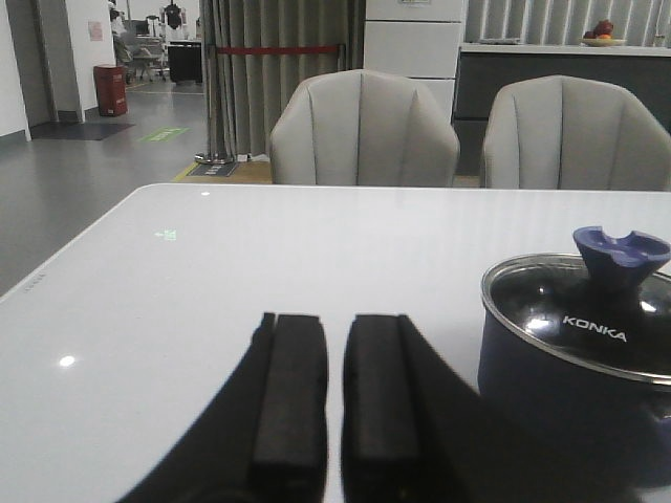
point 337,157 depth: 1358 millimetres
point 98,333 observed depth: 476 millimetres
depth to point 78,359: 440 millimetres
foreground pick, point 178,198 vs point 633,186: point 178,198
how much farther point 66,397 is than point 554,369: 85 millimetres
